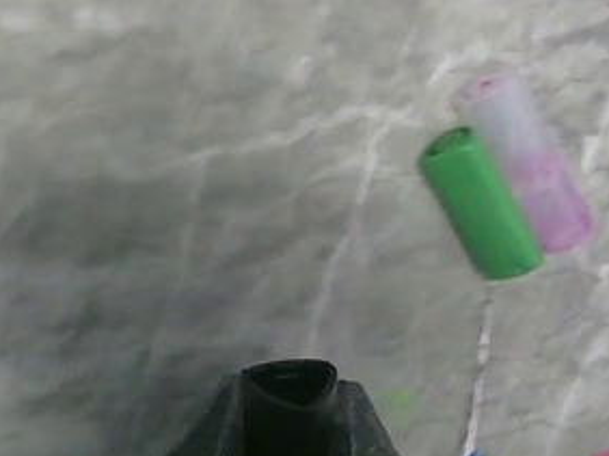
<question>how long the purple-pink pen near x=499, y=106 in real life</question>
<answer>3.9 centimetres.</answer>
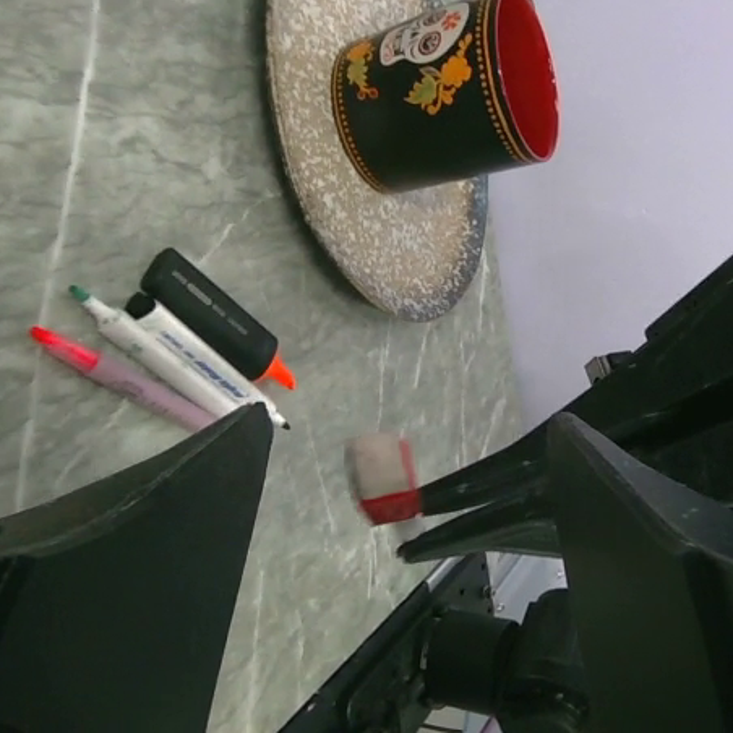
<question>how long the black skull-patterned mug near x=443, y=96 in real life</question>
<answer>14.9 centimetres.</answer>
